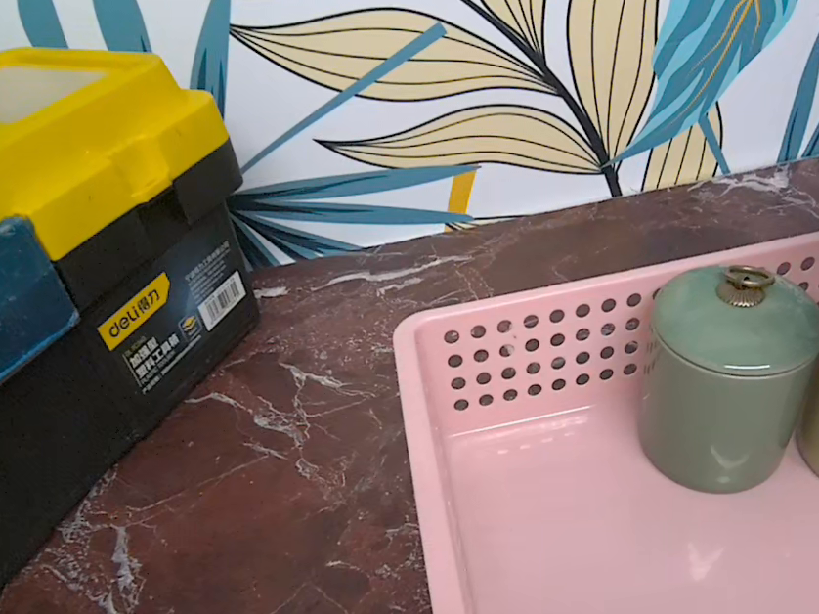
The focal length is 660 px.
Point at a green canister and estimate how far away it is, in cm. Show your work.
Position in the image: (736, 331)
Endpoints: (716, 492), (745, 266)
Apparent size = √((745 - 716)² + (492 - 266)²) = 228 px
Real size ≈ 10.9 cm
Depth = focal length · real size / apparent size = 660 · 10.9 / 228 = 31.6 cm
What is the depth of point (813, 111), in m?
0.62
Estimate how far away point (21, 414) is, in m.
0.34
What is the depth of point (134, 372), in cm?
39.9
